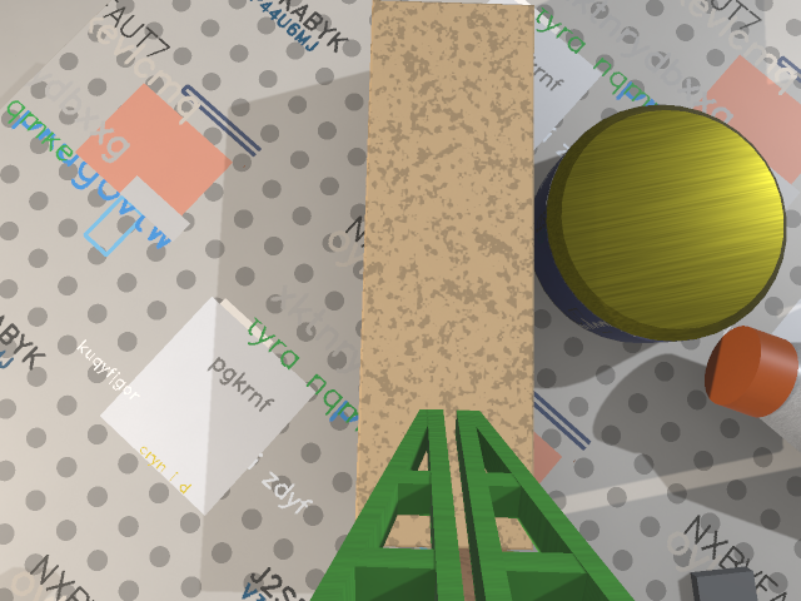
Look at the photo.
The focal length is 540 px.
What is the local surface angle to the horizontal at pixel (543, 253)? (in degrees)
approximately 90°
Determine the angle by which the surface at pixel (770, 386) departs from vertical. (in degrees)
approximately 70°
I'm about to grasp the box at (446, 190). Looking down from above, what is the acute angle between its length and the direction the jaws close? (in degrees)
approximately 90°
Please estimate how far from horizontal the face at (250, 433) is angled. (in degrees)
approximately 0°
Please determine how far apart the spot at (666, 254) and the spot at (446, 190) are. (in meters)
approximately 0.08 metres
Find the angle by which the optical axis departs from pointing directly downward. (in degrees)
approximately 6°
